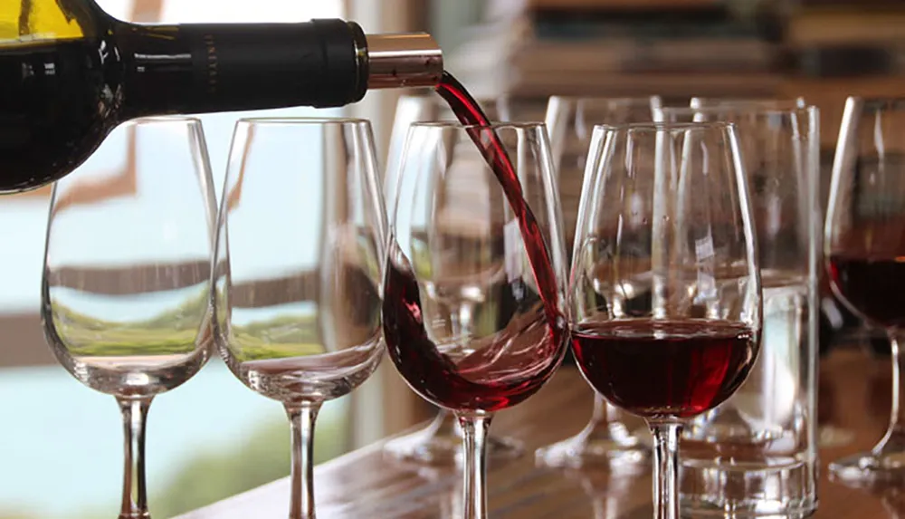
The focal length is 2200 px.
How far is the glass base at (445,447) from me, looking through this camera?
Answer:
92.5cm
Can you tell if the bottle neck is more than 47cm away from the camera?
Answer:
Yep
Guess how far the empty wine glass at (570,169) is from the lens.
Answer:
98.4cm
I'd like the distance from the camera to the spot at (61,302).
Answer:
76.9cm
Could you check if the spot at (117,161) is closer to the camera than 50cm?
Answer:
Nope
